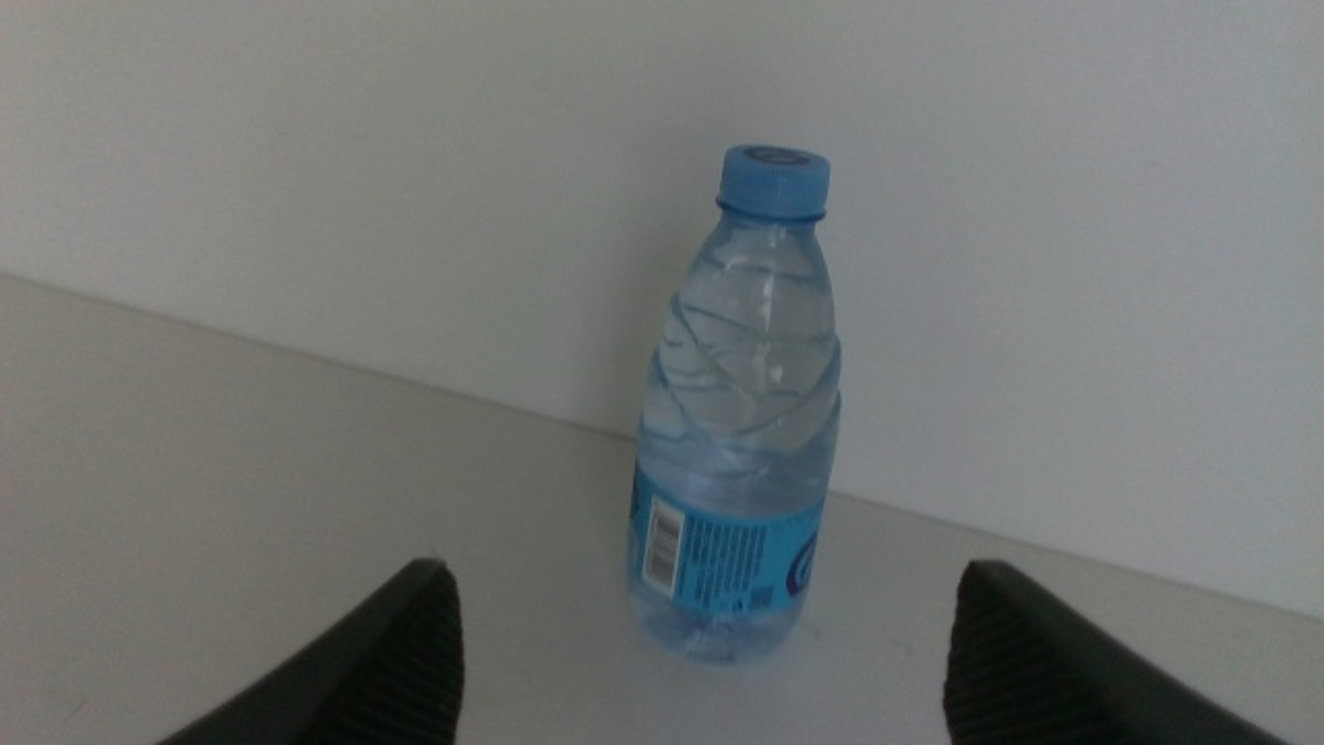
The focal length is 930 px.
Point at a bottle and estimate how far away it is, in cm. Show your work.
Position in the image: (737, 414)
Opposite edges: (646, 387), (838, 419)
Apparent size = sqrt((838 - 646)**2 + (419 - 387)**2) = 195 px
Real size ~ 6.5 cm
Depth = focal length * real size / apparent size = 930 * 6.5 / 195 = 31.0 cm
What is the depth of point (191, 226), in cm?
48.3
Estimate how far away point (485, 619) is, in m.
0.338
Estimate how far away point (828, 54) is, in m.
0.358
